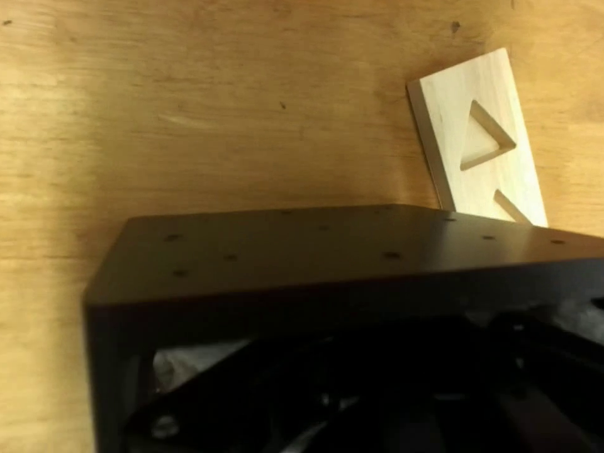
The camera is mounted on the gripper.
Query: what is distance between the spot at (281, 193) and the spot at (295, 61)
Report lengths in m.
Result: The segment joining the spot at (281, 193) and the spot at (295, 61) has a length of 0.062 m.
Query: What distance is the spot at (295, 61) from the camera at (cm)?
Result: The z-distance from the camera to the spot at (295, 61) is 21.6 cm.
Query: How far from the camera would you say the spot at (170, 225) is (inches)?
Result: The range from the camera to the spot at (170, 225) is 6.8 in.
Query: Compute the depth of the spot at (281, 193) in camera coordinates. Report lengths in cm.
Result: The spot at (281, 193) appears at a camera distance of 22.3 cm.
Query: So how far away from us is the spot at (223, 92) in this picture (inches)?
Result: Seen from the camera, the spot at (223, 92) lies at a depth of 8.2 in.
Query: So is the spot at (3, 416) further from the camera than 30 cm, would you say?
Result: No
